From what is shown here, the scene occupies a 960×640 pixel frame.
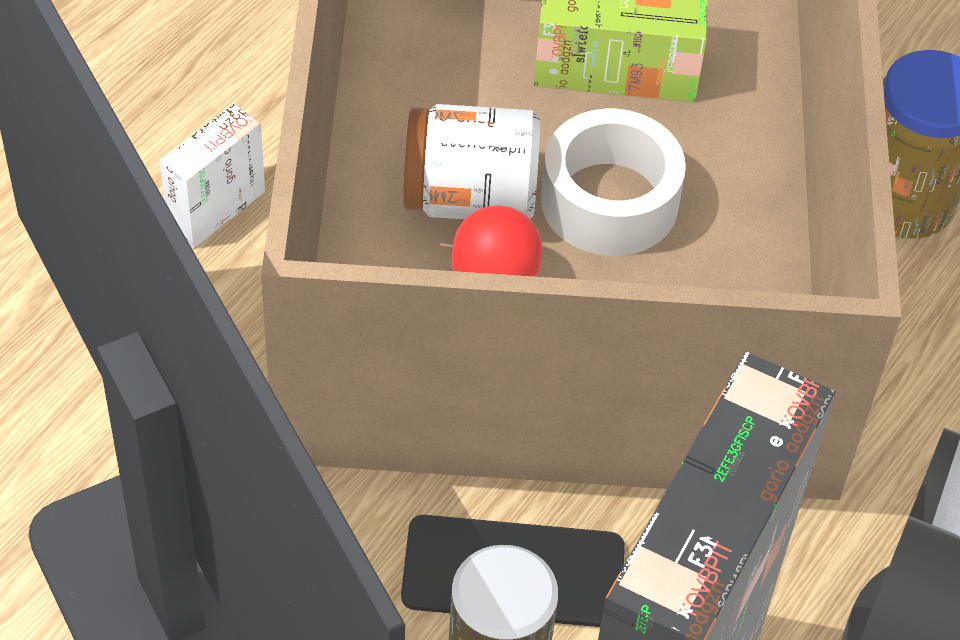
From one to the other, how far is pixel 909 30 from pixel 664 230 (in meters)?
0.32

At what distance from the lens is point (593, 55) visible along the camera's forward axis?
1702 mm

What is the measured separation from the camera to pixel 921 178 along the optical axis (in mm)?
1600

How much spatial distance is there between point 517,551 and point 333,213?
1.320 feet

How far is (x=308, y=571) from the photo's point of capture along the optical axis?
1058mm

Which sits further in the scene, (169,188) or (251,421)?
(169,188)

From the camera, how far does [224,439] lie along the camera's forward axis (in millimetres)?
1130

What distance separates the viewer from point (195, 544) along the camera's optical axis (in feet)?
4.42

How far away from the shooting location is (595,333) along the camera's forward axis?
1.38 m

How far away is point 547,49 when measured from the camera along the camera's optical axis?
5.582 feet

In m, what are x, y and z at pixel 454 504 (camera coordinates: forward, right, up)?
(1.509, -0.018, -0.129)

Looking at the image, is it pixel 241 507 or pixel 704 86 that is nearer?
pixel 241 507

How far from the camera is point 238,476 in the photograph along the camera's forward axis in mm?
1133

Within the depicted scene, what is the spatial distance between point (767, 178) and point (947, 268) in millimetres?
156

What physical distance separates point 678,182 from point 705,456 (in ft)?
1.53

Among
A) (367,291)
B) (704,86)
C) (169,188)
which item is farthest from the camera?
(704,86)

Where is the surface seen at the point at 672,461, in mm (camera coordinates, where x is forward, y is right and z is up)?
(1494, 133, -98)
